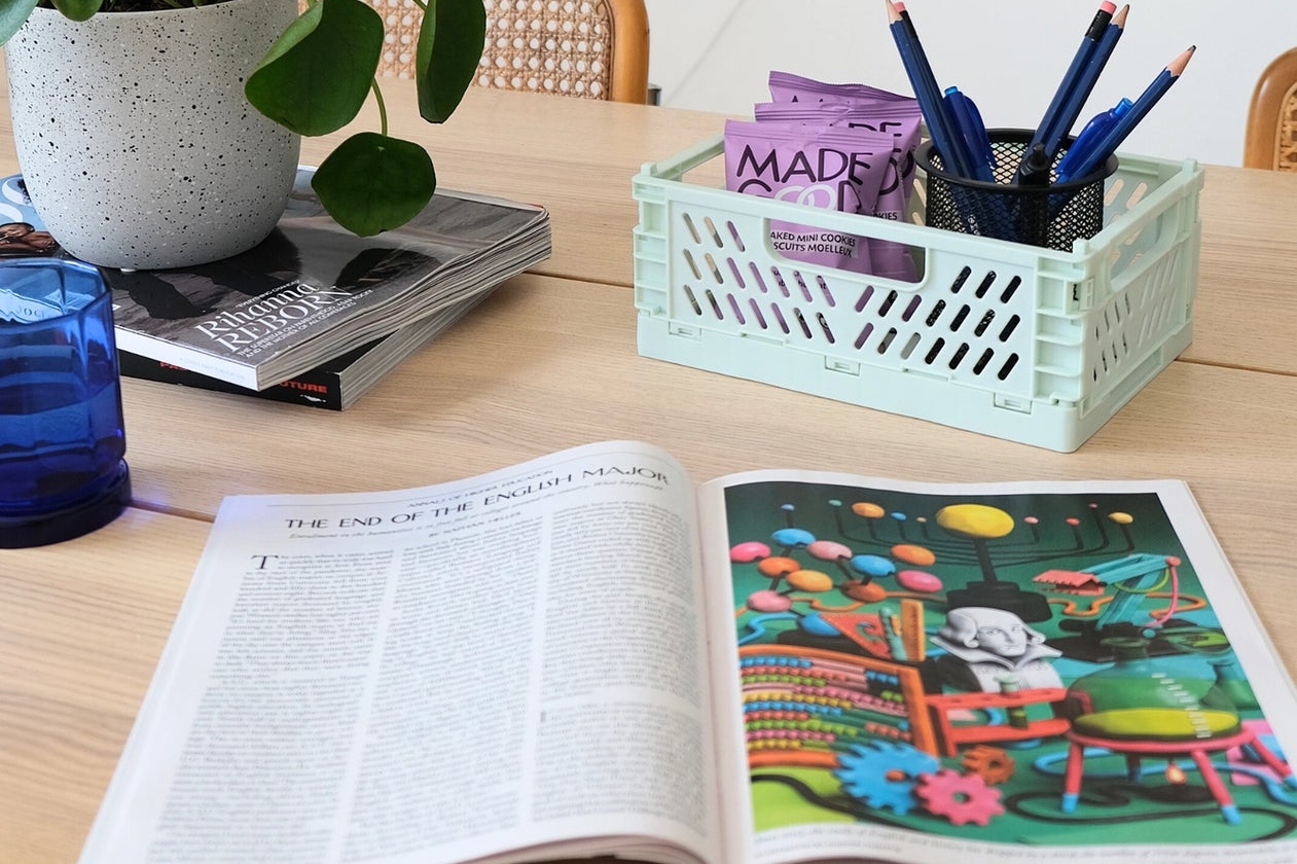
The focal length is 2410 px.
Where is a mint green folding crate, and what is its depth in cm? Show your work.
Pixel: (935, 325)
Endpoints: (636, 285), (1189, 320)
Apparent span = sqrt((1189 - 636)^2 + (320 - 285)^2) = 554 px
True span ≈ 25.0 cm
Distance from the camera = focal length * true span / apparent span = 2410 * 25.0 / 554 = 108.8 cm
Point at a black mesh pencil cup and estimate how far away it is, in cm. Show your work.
Pixel: (1012, 199)
Endpoints: (926, 186), (1101, 210)
Apparent span = sqrt((1101 - 926)^2 + (210 - 186)^2) = 177 px
True span ≈ 8.1 cm
Distance from the camera = focal length * true span / apparent span = 2410 * 8.1 / 177 = 110.3 cm
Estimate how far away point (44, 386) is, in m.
0.98
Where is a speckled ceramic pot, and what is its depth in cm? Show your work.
Pixel: (150, 130)
Endpoints: (7, 92), (292, 169)
Apparent span = sqrt((292 - 7)^2 + (169 - 92)^2) = 295 px
True span ≈ 14.2 cm
Distance from the camera = focal length * true span / apparent span = 2410 * 14.2 / 295 = 116.0 cm
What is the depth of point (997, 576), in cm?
95.1
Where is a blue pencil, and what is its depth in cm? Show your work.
Pixel: (1063, 103)
Endpoints: (1029, 183), (1110, 2)
Apparent span = sqrt((1110 - 1029)^2 + (183 - 2)^2) = 198 px
True span ≈ 9.2 cm
Distance from the camera = focal length * true span / apparent span = 2410 * 9.2 / 198 = 112.0 cm
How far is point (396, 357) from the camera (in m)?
1.15
